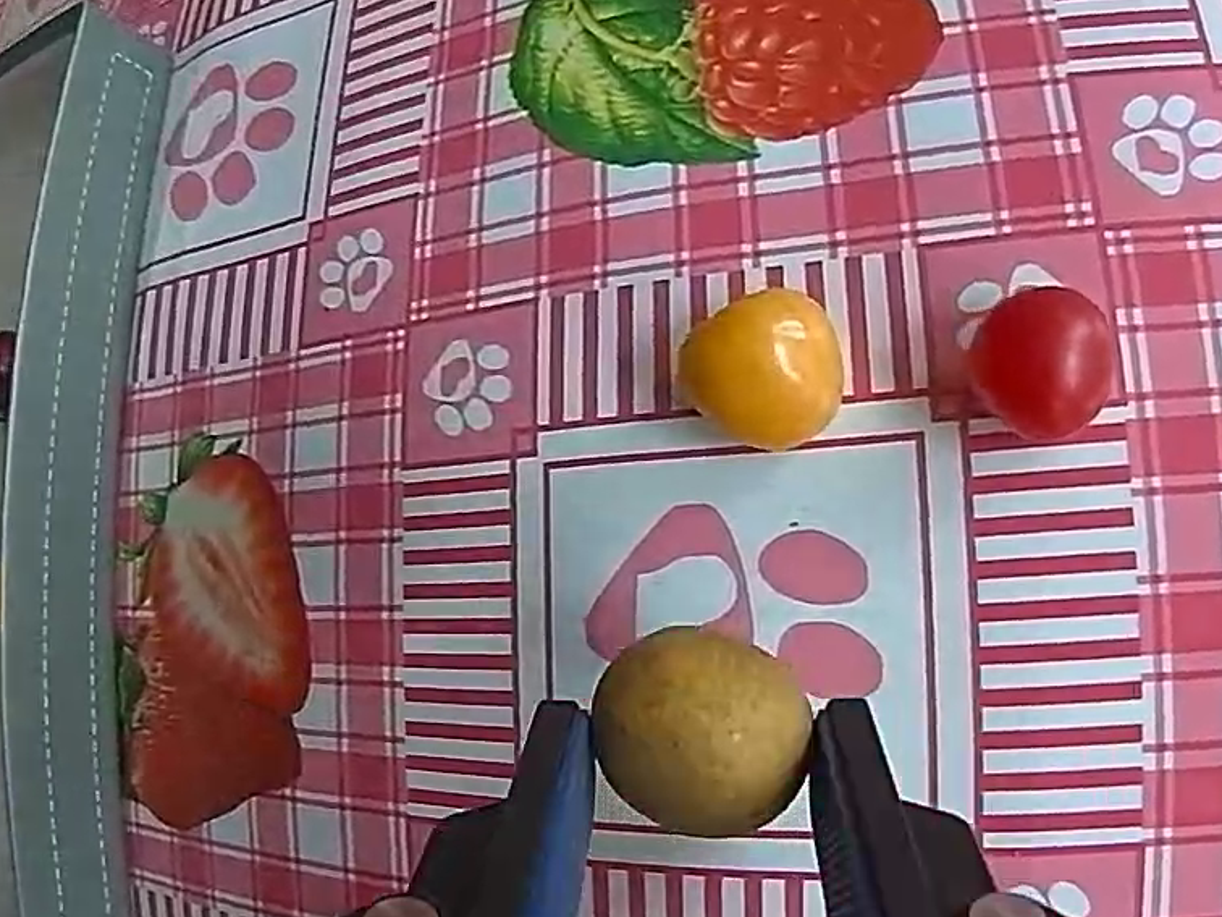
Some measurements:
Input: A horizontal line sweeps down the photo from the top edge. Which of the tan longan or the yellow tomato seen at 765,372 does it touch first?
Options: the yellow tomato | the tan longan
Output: the yellow tomato
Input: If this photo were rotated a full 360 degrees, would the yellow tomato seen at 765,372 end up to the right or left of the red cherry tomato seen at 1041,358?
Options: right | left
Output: left
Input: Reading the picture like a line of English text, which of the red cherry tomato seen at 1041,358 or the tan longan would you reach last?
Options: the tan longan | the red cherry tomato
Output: the red cherry tomato
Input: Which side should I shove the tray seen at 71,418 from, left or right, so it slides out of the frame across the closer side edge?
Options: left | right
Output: right
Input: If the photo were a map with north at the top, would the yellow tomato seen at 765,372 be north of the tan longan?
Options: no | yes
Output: yes
